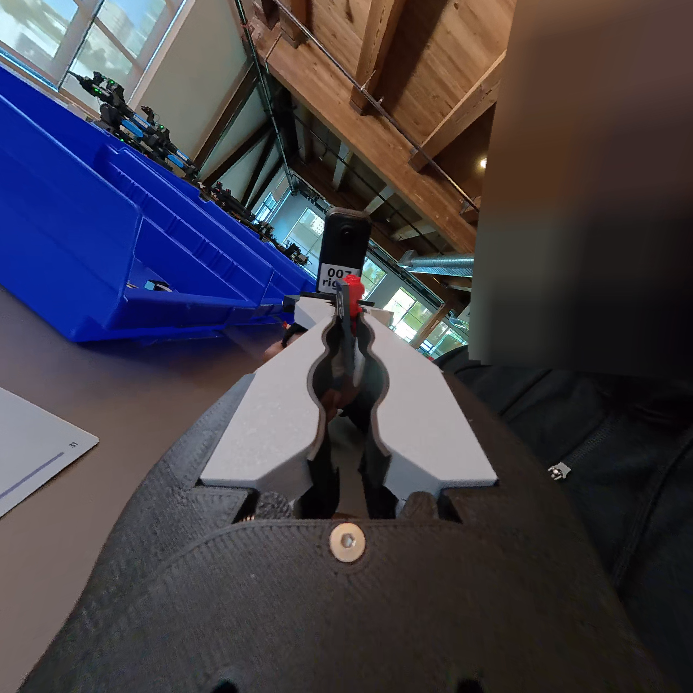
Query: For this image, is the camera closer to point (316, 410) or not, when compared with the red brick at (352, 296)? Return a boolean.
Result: True
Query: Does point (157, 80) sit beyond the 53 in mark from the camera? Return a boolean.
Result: True
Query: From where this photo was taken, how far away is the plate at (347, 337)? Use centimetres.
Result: 14 cm.
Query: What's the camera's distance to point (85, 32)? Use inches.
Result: 99 in.
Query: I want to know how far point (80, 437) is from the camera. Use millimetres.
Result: 146 mm.
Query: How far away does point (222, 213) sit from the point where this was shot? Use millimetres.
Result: 583 mm.
